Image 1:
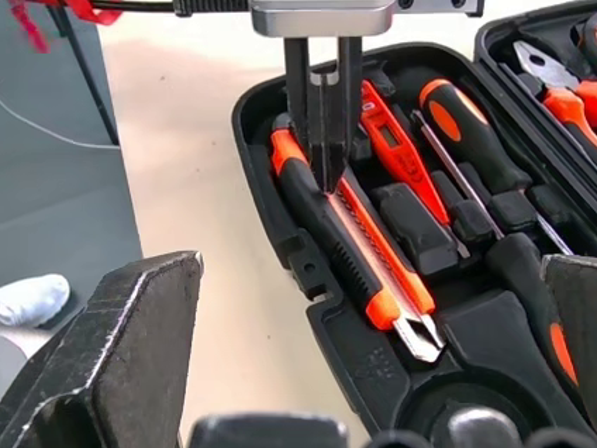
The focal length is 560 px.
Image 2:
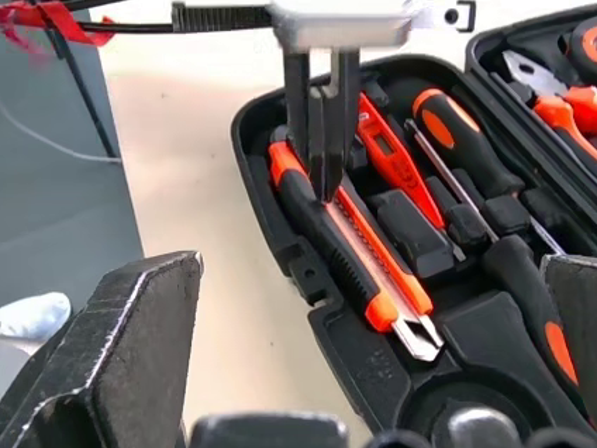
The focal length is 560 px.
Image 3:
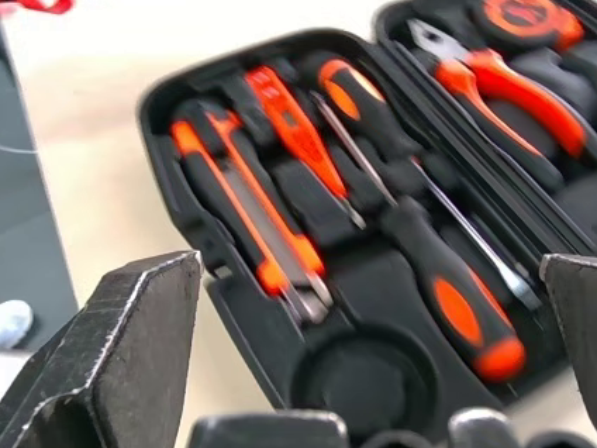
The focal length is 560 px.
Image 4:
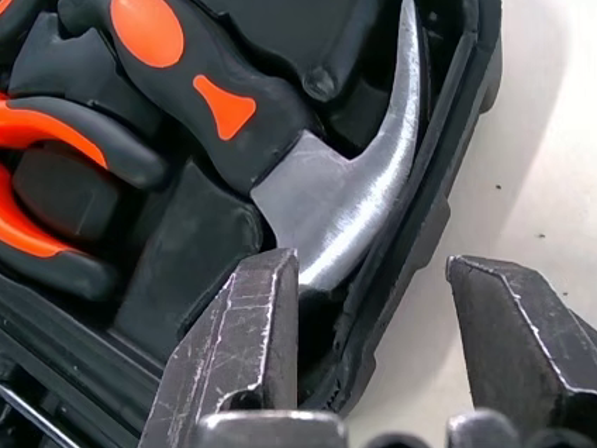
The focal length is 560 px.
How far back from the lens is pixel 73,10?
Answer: 0.18 m.
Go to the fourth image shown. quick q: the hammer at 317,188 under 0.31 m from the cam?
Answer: Yes.
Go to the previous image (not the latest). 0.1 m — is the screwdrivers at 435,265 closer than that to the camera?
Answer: No.
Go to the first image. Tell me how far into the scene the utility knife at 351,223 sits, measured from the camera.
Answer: 0.25 m.
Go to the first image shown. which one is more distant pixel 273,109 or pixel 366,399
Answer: Pixel 273,109.
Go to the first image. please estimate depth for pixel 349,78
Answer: 0.22 m.
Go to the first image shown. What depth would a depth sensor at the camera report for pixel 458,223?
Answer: 0.25 m.
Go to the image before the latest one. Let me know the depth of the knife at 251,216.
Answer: 0.26 m.
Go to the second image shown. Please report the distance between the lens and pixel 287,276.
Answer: 0.25 m.
